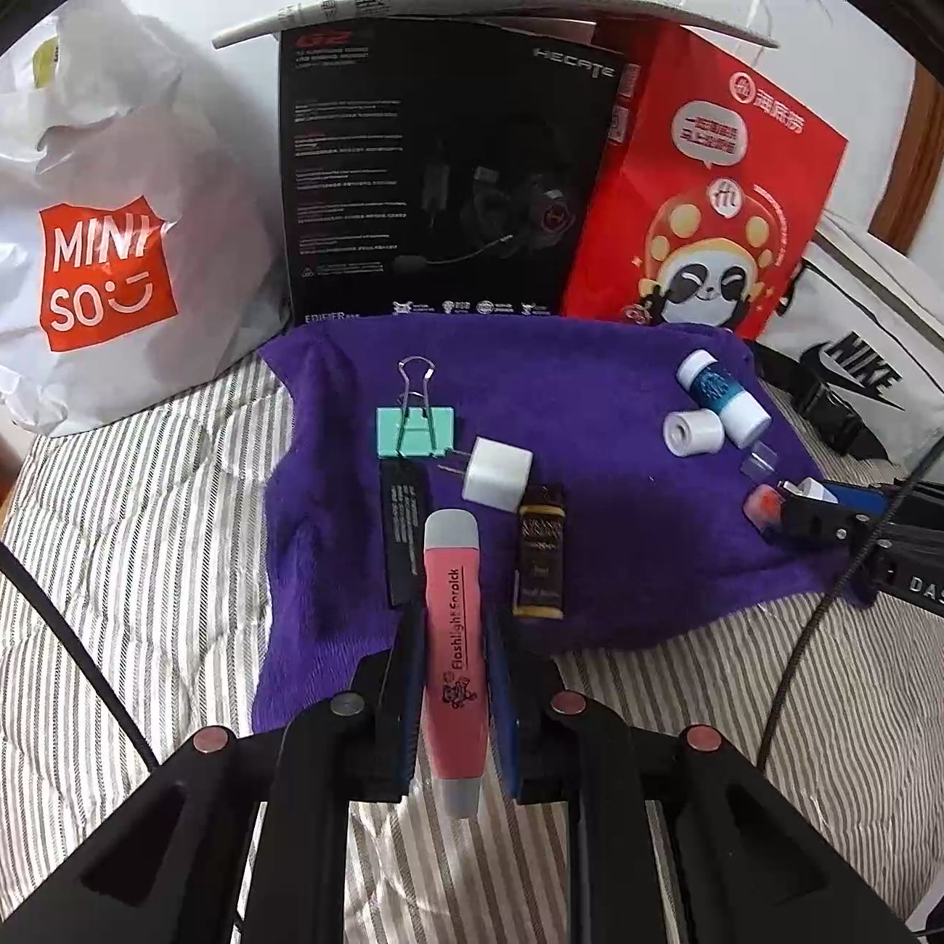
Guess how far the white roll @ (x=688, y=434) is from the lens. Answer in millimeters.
251 millimeters
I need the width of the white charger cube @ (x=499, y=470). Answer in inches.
1.2 inches
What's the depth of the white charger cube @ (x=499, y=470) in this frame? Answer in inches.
8.3 inches
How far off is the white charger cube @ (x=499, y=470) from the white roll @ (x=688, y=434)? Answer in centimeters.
13.5 centimeters
